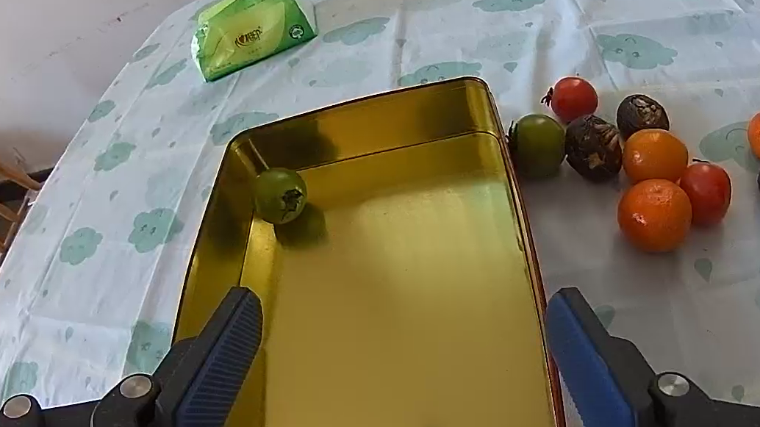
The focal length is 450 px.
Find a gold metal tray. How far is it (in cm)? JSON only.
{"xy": [400, 402], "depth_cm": 19.9}
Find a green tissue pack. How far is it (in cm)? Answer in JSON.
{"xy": [257, 20], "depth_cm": 43.4}
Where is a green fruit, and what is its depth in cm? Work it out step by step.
Location: (278, 193)
Opposite edges: (280, 168), (280, 224)
Span in pixels = 224 − 168 = 56 px
True span ≈ 3.5 cm
Distance = focal length × true span ÷ span in pixels = 450 × 3.5 ÷ 56 = 28.1 cm
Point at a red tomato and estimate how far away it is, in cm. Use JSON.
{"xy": [706, 187], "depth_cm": 19.9}
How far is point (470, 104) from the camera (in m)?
0.279
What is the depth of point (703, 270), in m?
0.196
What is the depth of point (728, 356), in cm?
16.3
